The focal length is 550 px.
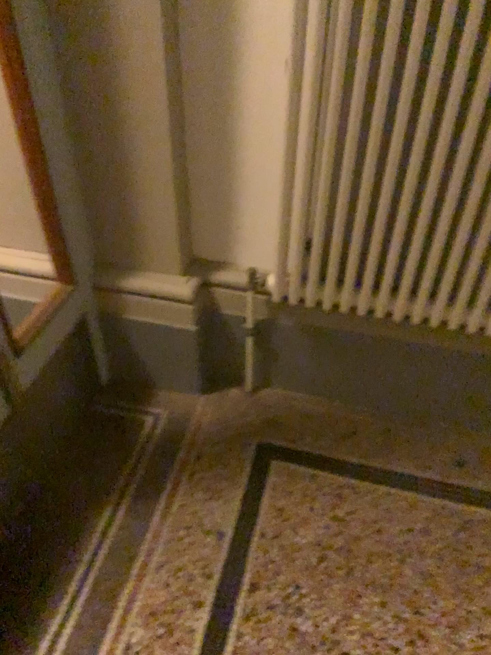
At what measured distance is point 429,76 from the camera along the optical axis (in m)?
1.08

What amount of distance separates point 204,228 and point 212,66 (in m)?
0.43

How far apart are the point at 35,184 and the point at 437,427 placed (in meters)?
1.33

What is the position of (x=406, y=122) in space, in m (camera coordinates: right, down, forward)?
(0.34, -0.42, 1.17)

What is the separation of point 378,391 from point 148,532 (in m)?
0.80

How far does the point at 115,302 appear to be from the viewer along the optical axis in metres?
1.61

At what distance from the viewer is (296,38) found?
1111mm

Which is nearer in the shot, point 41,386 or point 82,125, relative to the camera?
point 82,125

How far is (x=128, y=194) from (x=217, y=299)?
410 millimetres

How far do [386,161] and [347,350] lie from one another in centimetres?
63

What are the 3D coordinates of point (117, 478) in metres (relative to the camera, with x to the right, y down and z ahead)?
(-0.36, 0.44, 1.54)

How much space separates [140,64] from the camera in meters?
1.20

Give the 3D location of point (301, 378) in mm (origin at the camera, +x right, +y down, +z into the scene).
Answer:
(184, 187, 1767)

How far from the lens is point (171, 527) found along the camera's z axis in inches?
56.5

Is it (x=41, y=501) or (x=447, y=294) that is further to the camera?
(x=41, y=501)

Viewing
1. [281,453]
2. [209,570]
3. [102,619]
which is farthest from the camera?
[281,453]

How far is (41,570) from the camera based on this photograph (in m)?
1.35

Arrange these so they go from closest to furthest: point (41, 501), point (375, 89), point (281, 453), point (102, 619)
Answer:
point (375, 89) → point (102, 619) → point (41, 501) → point (281, 453)

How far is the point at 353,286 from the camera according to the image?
1.46 m

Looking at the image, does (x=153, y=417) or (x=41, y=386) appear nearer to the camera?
(x=41, y=386)

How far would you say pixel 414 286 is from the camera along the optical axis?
1393 millimetres

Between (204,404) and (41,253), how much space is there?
0.68 meters

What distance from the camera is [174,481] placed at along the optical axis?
5.06 ft
